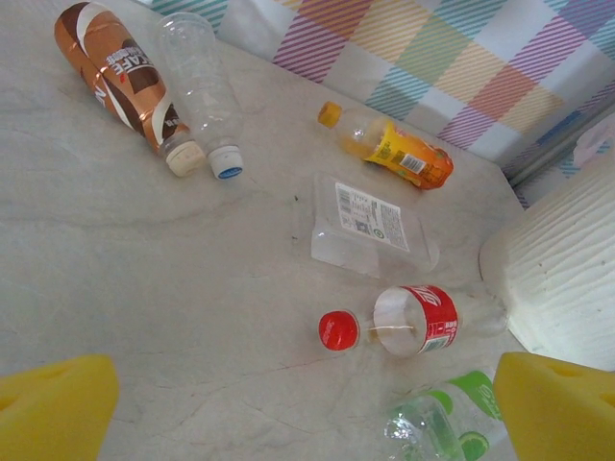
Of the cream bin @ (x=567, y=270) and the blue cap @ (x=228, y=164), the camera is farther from the cream bin.
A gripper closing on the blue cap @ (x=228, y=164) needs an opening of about 3.0 cm.
